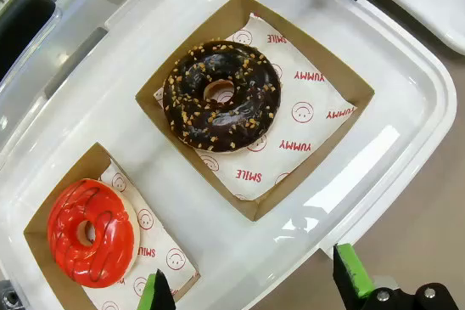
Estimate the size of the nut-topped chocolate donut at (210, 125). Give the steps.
Real span ≈ 8.8 cm
Edges: (163, 96), (279, 96)
Span in the image = 279 − 163 = 116 px
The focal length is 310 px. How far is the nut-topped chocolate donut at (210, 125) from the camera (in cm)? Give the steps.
Distance = focal length × real span ÷ span in the image = 310 × 8.8 ÷ 116 = 23.5 cm
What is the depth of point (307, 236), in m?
0.219
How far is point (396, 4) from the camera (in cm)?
23.5
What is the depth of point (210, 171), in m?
0.228
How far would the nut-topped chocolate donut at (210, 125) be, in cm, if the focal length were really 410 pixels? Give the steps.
Distance = focal length × real span ÷ span in the image = 410 × 8.8 ÷ 116 = 31.1 cm
